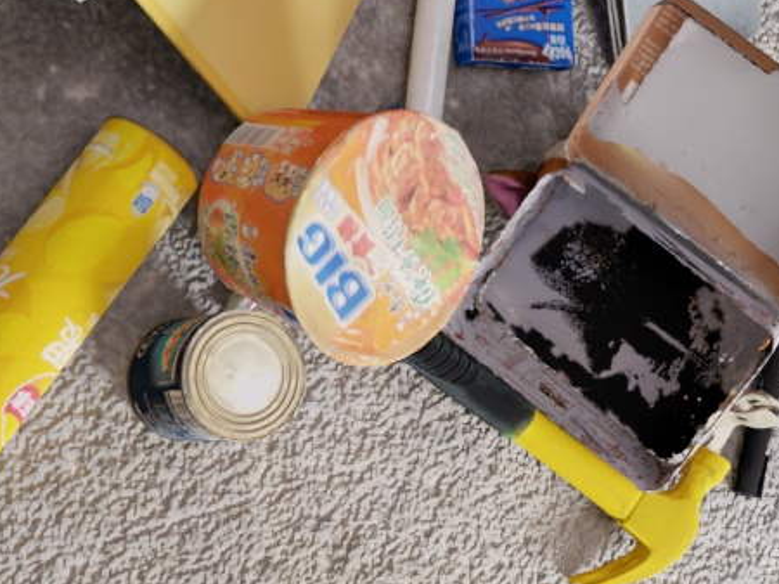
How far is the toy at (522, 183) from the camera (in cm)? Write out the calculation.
Endpoints: (491, 170), (778, 370)
Actual size ≈ 23.9 cm
Size in pixels = √((778 - 491)² + (370 - 170)²) = 350 px
Focal length ≈ 1590 px
Depth = focal length · actual size / size in pixels = 1590 · 23.9 / 350 = 108.6 cm
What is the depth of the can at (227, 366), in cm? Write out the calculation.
Endpoints: (127, 374), (305, 374)
Actual size ≈ 10.4 cm
Size in pixels = 305 - 127 = 178 px
Depth = focal length · actual size / size in pixels = 1590 · 10.4 / 178 = 92.9 cm
